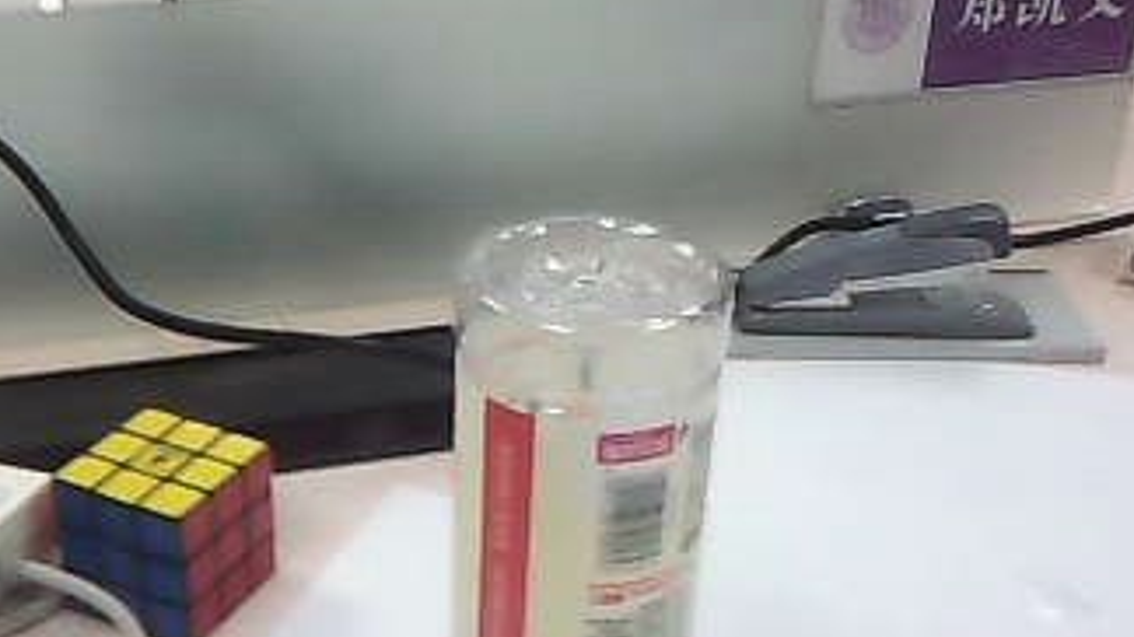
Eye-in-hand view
In reality, the colored puzzle cube located at <166, 505> is 7.9 centimetres wide.
Of the pair the colored puzzle cube located at <166, 505> and the stapler located at <904, 278>, the one farther out is the stapler.
The camera depth at the bottle located at <593, 320> is 35.7 centimetres.
